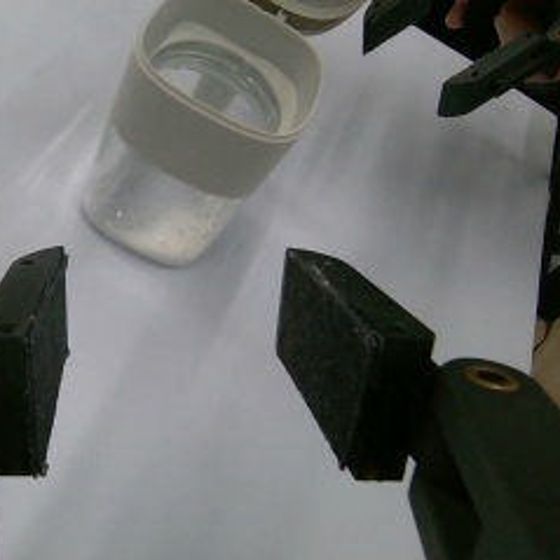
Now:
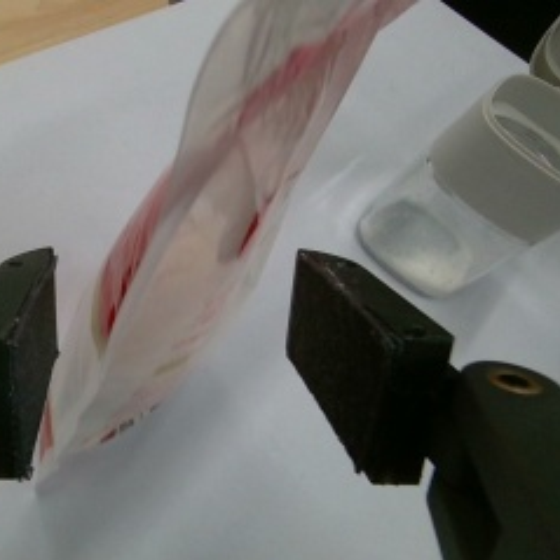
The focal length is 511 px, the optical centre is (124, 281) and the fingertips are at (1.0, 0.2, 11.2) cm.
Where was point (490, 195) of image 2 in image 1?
[177, 155]
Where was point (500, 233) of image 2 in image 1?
[206, 194]
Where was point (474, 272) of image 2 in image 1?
[204, 236]
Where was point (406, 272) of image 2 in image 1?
[139, 246]
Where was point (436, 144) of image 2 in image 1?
[115, 104]
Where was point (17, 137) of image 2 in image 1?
out of view
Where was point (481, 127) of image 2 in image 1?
[146, 82]
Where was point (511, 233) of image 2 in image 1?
[216, 194]
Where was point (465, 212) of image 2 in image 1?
[167, 177]
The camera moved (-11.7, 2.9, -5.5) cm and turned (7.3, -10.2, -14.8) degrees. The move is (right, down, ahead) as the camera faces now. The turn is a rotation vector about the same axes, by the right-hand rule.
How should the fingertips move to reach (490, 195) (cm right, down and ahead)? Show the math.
Match in image 1: (177, 155)
Lens distortion: small
Without the rotation = (177, 155) rotated by (-7.3, 10.2, 14.8) degrees = (292, 248)
Parallax in x = 292 - 490 = -198 px
Pixels from centre = 292 - 124 = 168 px
Depth = (focal length * move right - pixels from centre * move ahead) / parallax = (511 * (-11.7) - 168 * (-5.5)) / (-198) = (-5978.7 - (-924)) / (-198) = -5054.7 / (-198) = 25.5 cm
Right of the camera ≈ 18.5 cm
Down from the camera ≈ -4.4 cm
Offset = (right, down, depth) - fingertips = (18.5, -4.4, 25.5) - (1.0, 0.2, 11.2) = (17.5, -4.6, 14.3) cm
Is that point where the fingertips would close? no
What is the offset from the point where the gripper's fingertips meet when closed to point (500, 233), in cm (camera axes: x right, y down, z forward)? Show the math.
Match in image 1: (206, 194)
Lens distortion: small
Without the rotation = (206, 194) rotated by (-7.3, 10.2, 14.8) degrees = (313, 293)
Parallax in x = 313 - 500 = -187 px
Pixels from centre = 313 - 124 = 189 px
Depth = (focal length * move right - pixels from centre * move ahead) / parallax = (511 * (-11.7) - 189 * (-5.5)) / (-187) = (-5978.7 - (-1039.5)) / (-187) = -4939.2 / (-187) = 26.4 cm
Right of the camera ≈ 19.7 cm
Down from the camera ≈ -2.5 cm
Offset = (right, down, depth) - fingertips = (19.7, -2.5, 26.4) - (1.0, 0.2, 11.2) = (18.7, -2.7, 15.2) cm
Is that point where the fingertips would close? no
